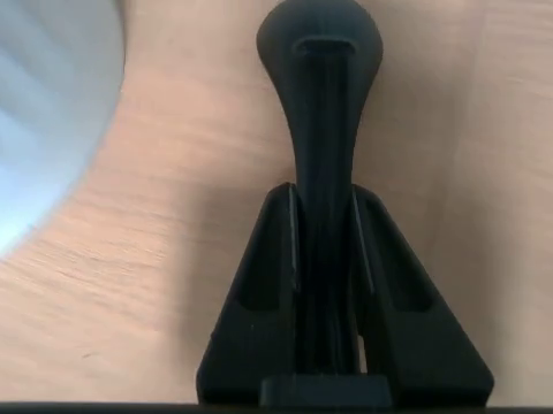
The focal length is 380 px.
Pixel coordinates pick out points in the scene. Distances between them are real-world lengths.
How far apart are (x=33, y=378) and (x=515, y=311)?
0.190 meters

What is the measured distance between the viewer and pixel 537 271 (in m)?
0.142

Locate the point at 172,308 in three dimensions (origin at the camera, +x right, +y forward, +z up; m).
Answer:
(-0.042, 0.153, -0.041)

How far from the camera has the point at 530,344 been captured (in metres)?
0.135

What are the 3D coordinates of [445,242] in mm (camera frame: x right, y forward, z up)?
(67, 146, -14)

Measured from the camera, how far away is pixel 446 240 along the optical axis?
0.146 metres

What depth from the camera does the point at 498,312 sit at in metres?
0.140

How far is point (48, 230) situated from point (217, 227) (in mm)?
72

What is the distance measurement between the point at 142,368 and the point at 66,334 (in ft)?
0.115

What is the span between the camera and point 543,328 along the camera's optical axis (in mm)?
137

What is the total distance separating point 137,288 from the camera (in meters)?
0.156

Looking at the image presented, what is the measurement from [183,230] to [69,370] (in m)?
0.070

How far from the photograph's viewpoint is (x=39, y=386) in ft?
0.499

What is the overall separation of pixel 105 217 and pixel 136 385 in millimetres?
69

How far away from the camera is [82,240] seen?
0.541ft

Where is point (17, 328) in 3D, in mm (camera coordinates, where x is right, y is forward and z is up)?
(-105, 158, -50)

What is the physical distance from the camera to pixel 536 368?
13.4 cm

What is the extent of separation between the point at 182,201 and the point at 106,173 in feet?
0.119
